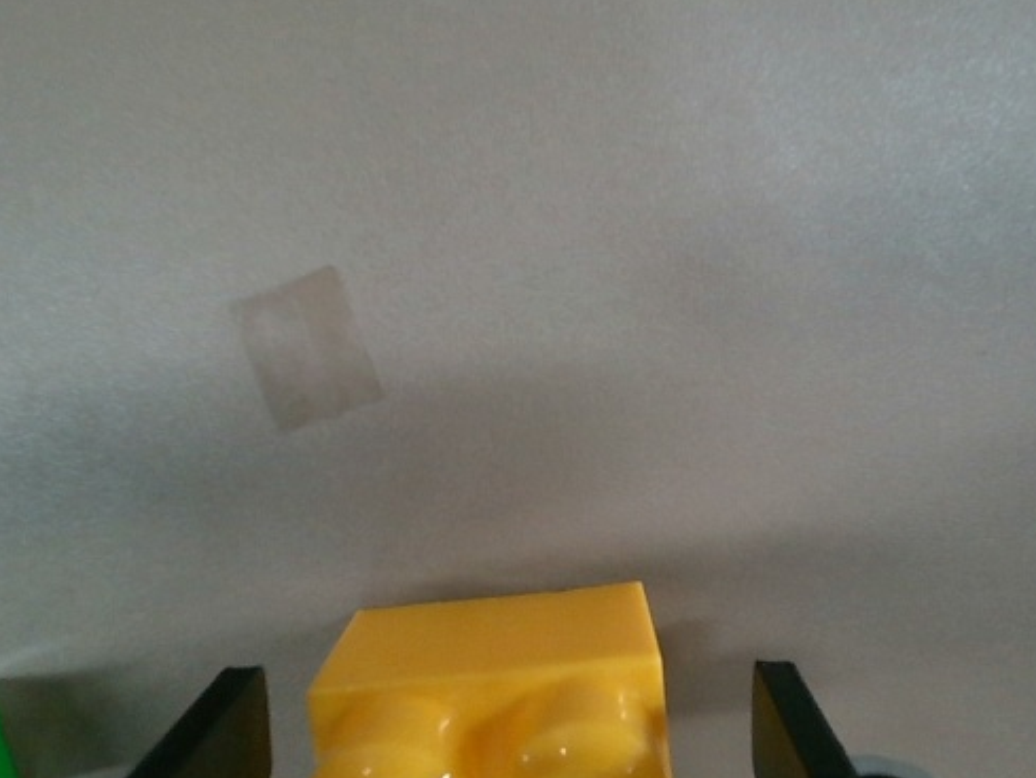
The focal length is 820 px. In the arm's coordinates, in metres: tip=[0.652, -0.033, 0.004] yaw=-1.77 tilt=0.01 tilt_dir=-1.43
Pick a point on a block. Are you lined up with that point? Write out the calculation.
Block: pixel (498, 690)
Spot straight below the gripper: (514, 680)
Offset right in the picture: about -0.002 m
Offset up in the picture: about 0.008 m
Picture right, in the arm's axes = (cos(yaw), sin(yaw)) = (cos(-1.77), sin(-1.77)) = (-0.198, -0.980)
Picture up, in the arm's axes = (-sin(yaw), cos(yaw)) = (0.980, -0.198)
Move = offset right * picture right + offset up * picture up = -0.002 * (-0.198, -0.980) + 0.008 * (0.980, -0.198) = (0.008, 0.000) m
New position = tip + move = (0.652, -0.033) + (0.008, 0.000) = (0.660, -0.033) m
Length of the move = sqrt(0.008^2 + 0.000^2) = 0.008 m
Lined up (within 0.02 m)? 0.008 < 0.02, so yes
